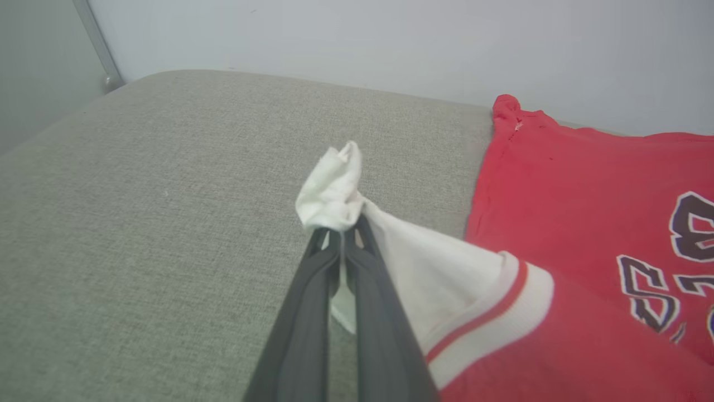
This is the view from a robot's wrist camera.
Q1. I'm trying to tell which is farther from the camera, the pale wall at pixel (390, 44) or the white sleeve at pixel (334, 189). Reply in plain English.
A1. I think the pale wall.

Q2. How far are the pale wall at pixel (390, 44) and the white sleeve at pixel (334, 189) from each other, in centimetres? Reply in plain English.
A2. They're about 48.6 centimeters apart.

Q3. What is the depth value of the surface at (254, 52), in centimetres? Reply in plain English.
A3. Estimated at 53.5 centimeters.

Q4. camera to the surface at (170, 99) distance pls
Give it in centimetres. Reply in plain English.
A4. The depth is 30.1 centimeters.

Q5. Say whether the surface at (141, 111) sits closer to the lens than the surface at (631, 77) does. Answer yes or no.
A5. Yes.

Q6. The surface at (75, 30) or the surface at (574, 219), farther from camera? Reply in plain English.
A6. The surface at (75, 30) lies farther out.

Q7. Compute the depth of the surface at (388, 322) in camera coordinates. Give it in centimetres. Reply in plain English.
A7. About 6.0 centimeters from the camera.

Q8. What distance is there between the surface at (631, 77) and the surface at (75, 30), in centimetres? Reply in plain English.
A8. About 105.6 centimeters.

